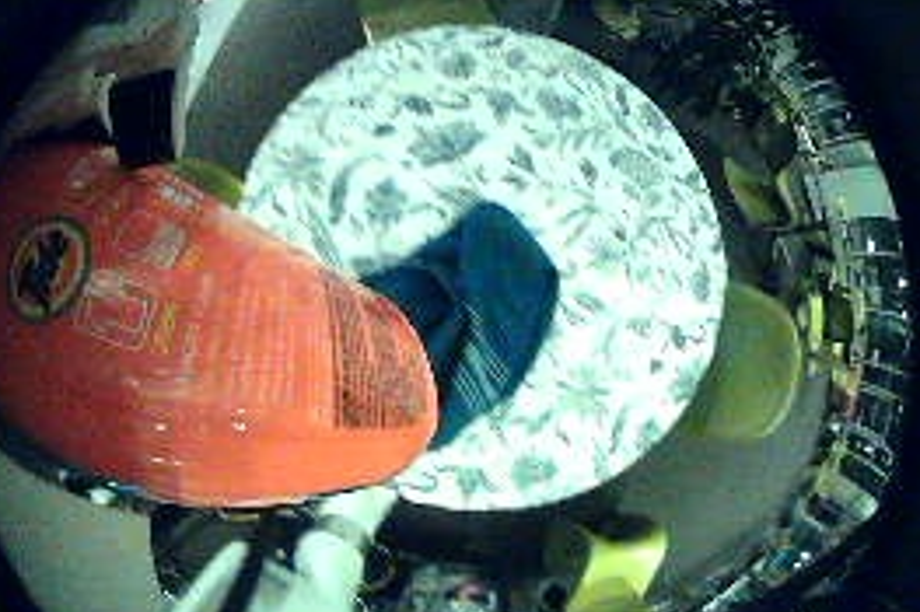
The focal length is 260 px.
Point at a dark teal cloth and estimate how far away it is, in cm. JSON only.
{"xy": [473, 292], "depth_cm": 29.6}
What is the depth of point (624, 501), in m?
1.28
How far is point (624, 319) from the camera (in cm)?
37.0
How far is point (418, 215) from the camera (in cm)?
36.0
